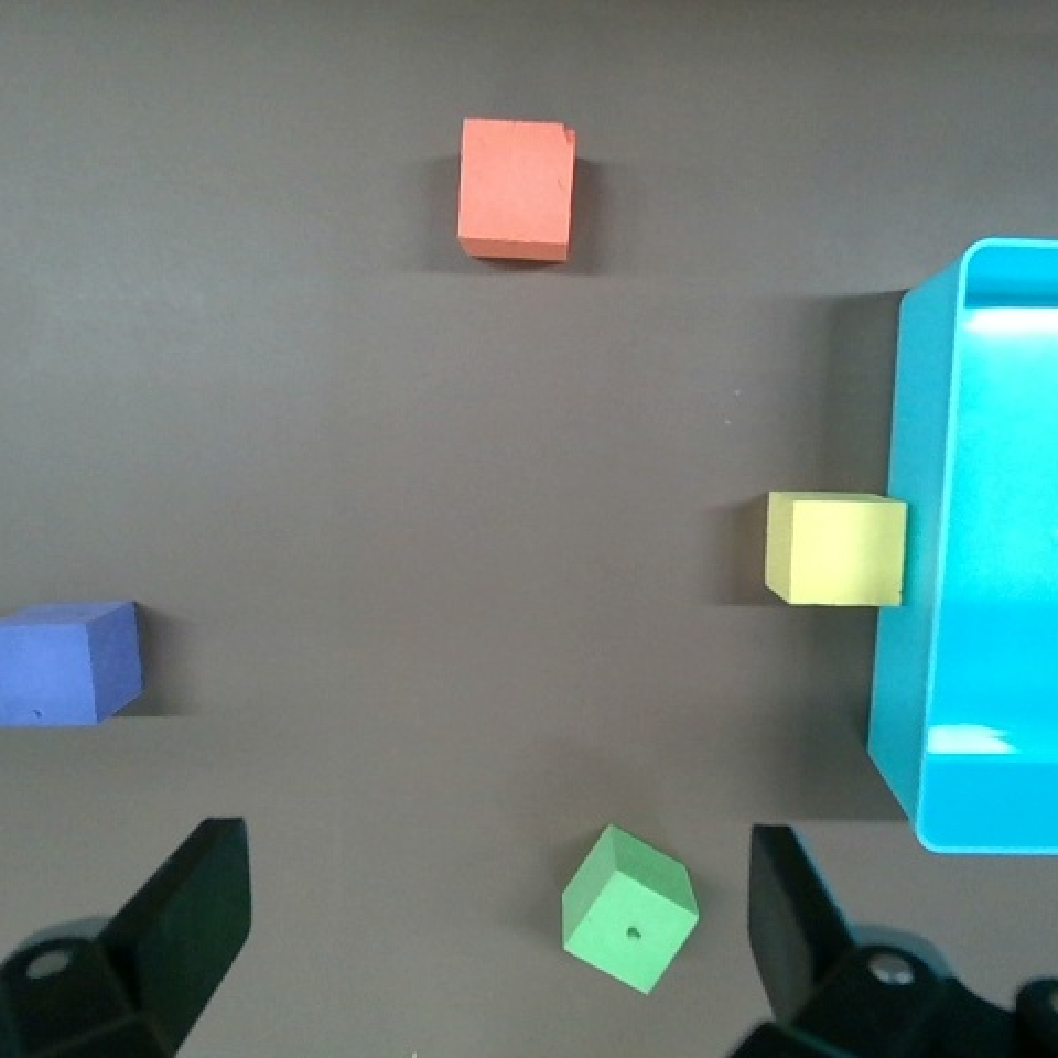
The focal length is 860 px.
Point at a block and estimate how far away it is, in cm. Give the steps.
Pixel: (629, 902)
Opposite edges: (597, 966), (661, 853)
Size in the image = √((661 − 597)² + (966 − 853)²) = 130 px
Actual size ≈ 7.8 cm
Depth = focal length × actual size ÷ size in the image = 860 × 7.8 ÷ 130 = 51.6 cm
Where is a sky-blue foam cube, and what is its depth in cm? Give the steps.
Pixel: (60, 662)
Opposite edges: (61, 605), (61, 724)
Size in the image = 724 − 605 = 119 px
Actual size ≈ 7.0 cm
Depth = focal length × actual size ÷ size in the image = 860 × 7.0 ÷ 119 = 50.6 cm
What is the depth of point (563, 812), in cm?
55.7
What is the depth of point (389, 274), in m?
0.51
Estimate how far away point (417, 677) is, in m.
0.54
